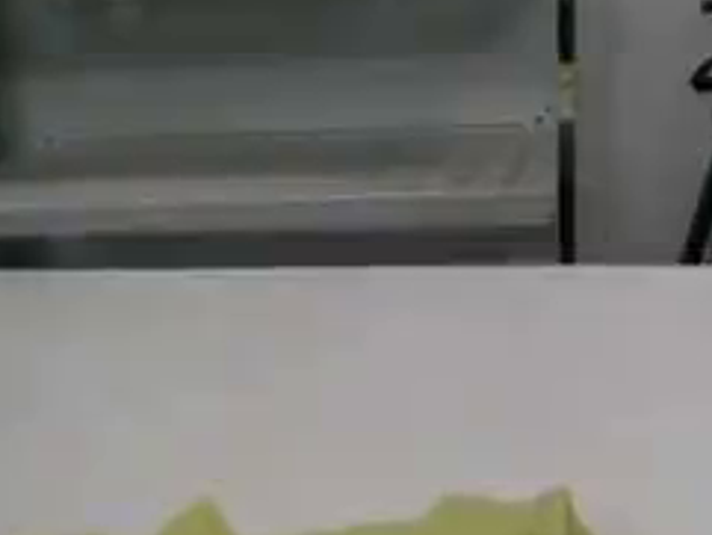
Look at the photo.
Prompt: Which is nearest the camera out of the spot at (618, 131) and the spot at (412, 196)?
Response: The spot at (412, 196)

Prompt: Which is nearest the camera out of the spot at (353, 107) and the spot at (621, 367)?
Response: The spot at (621, 367)

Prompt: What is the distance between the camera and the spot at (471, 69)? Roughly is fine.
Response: 1.4 meters

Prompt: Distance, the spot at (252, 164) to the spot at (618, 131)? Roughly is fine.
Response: 0.5 meters

